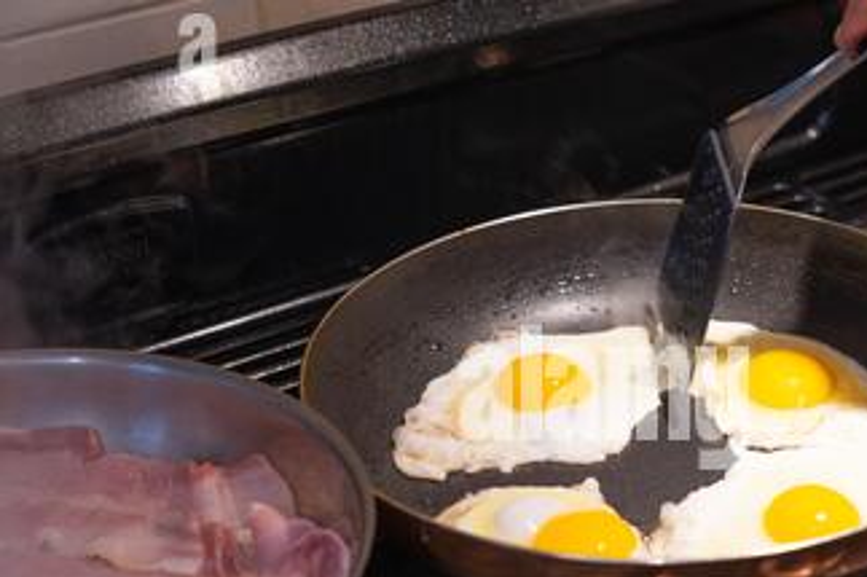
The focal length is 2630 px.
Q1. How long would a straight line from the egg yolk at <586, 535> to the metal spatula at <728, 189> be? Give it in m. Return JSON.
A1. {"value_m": 0.169}

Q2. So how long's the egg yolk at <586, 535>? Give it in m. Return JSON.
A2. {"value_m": 0.039}

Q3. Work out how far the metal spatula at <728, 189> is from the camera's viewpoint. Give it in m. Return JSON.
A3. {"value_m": 1.094}

